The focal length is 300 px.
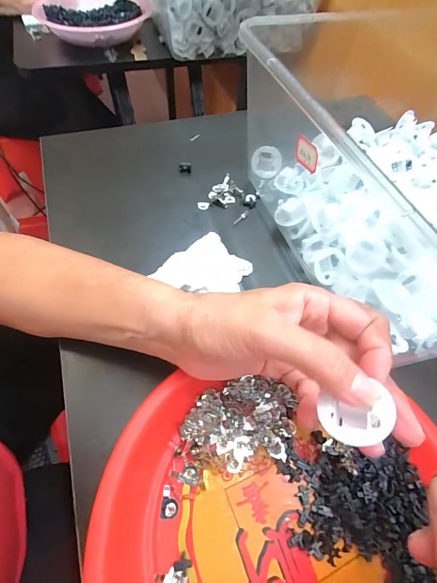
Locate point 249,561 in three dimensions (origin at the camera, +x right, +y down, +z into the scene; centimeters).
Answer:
(1.9, 16.3, 18.0)

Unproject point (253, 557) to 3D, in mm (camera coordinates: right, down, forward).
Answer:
(21, 161, 181)

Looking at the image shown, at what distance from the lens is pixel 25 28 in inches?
20.73

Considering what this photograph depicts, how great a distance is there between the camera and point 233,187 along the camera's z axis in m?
0.356

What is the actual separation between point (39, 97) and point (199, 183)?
0.556 metres

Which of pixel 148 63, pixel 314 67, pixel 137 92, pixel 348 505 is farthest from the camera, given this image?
pixel 314 67

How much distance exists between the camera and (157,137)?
390 millimetres

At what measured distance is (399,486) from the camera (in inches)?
7.86

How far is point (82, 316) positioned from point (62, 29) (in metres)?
0.532

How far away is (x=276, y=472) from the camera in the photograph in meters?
0.204

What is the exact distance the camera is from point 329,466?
20.7 centimetres

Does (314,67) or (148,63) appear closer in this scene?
(148,63)

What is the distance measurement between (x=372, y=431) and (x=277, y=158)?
293mm

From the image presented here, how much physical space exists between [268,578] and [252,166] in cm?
35.7

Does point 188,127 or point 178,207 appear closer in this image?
point 178,207

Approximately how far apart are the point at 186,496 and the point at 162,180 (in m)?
0.326

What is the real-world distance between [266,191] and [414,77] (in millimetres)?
298

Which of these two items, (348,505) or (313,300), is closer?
(313,300)

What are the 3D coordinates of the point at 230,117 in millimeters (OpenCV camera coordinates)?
(18, -251, 431)

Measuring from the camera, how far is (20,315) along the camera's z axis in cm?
22.1

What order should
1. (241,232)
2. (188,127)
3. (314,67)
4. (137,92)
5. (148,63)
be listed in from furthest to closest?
1. (314,67)
2. (137,92)
3. (148,63)
4. (188,127)
5. (241,232)

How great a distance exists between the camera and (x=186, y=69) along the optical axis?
55.3cm

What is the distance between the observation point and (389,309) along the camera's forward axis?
0.254m
